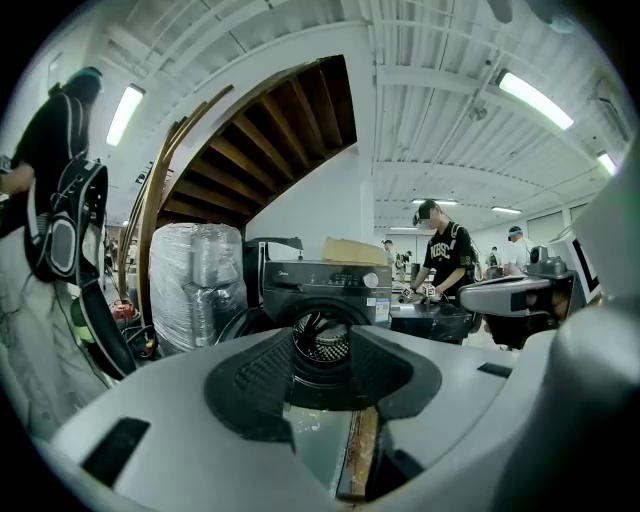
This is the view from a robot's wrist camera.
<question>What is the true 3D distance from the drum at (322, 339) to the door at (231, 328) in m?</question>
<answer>Approximately 0.9 meters.</answer>
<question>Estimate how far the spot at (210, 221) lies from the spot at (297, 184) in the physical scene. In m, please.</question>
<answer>Approximately 1.2 meters.</answer>
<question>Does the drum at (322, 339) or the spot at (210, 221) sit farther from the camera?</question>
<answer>The spot at (210, 221).</answer>
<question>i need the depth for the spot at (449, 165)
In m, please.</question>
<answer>Approximately 2.0 meters.</answer>
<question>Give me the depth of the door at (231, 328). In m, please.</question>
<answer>Approximately 0.3 meters.</answer>
